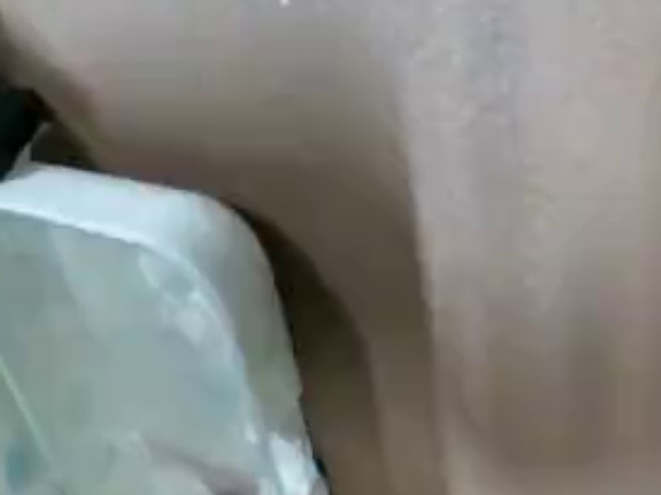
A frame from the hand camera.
Comparing how far the box at (61, 431) and the spot at (128, 179) are from the camera, the farther is the box at (61, 431).
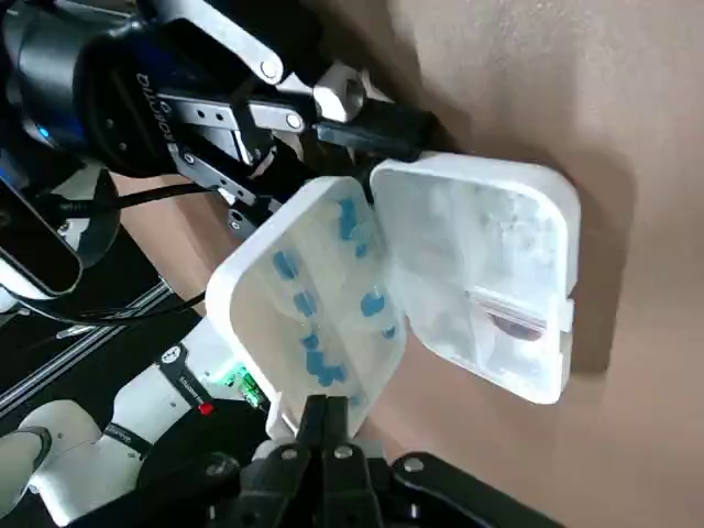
Comparing how far the spot at (627, 469) and the opened medicine box at (484, 276) are from the camera, the farther is the spot at (627, 469).
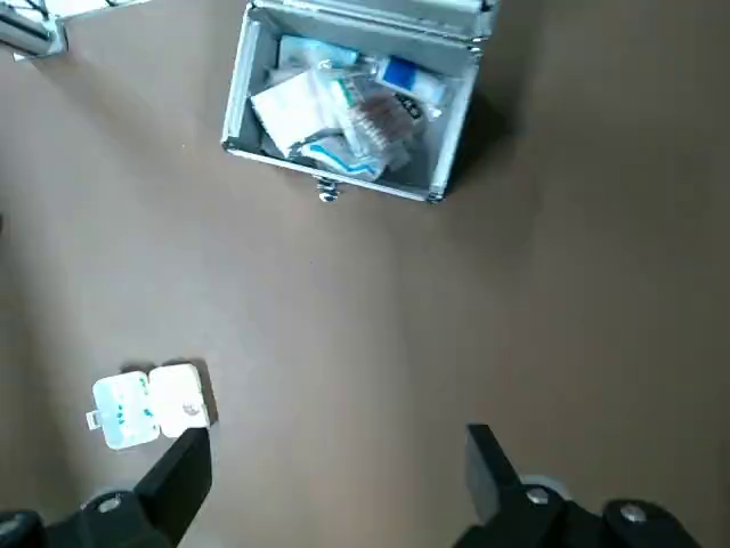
Comparing how far the spot at (517, 482) and the box at (149, 404) are from the camera, the farther is the box at (149, 404).
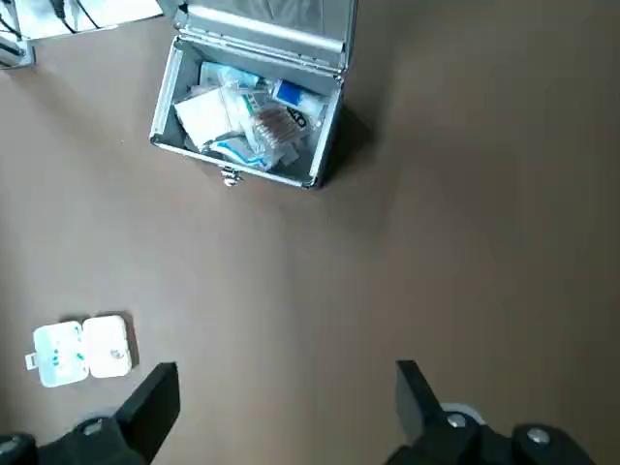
Comparing how far the spot at (589, 401) and the spot at (208, 31) are from the camera, the farther is the spot at (589, 401).
